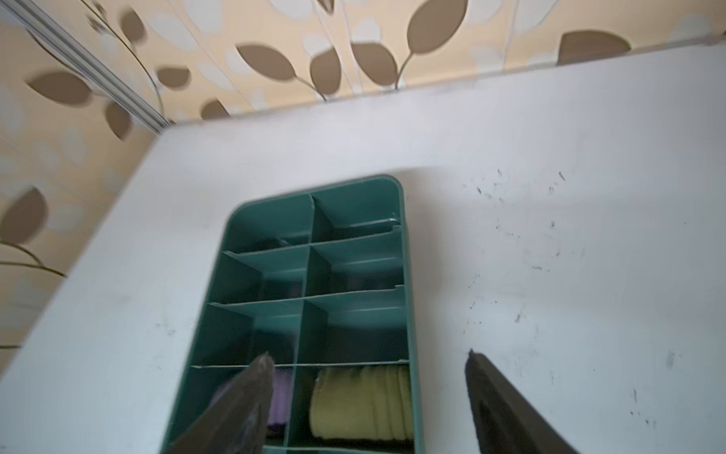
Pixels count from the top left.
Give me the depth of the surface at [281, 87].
0.576 meters
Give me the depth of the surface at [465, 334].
0.285 meters
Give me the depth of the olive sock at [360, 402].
0.230 meters
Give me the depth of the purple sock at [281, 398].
0.077 meters
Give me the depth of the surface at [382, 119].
0.470 meters
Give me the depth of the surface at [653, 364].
0.228 meters
